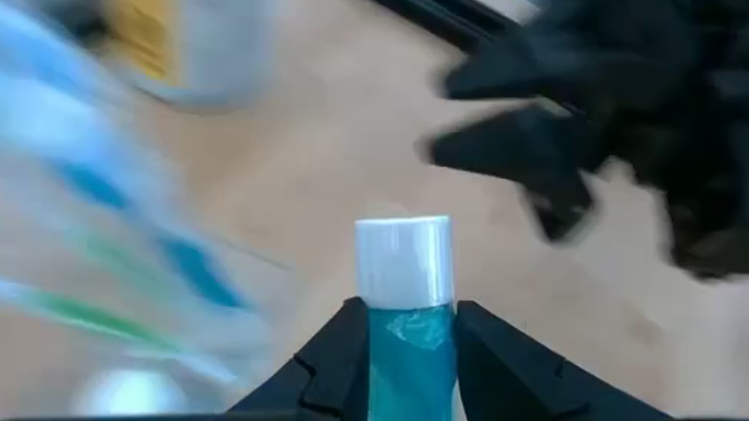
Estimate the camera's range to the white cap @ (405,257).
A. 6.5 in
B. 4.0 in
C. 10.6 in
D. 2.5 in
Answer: B.
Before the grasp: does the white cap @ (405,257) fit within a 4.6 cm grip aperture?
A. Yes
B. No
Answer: A.
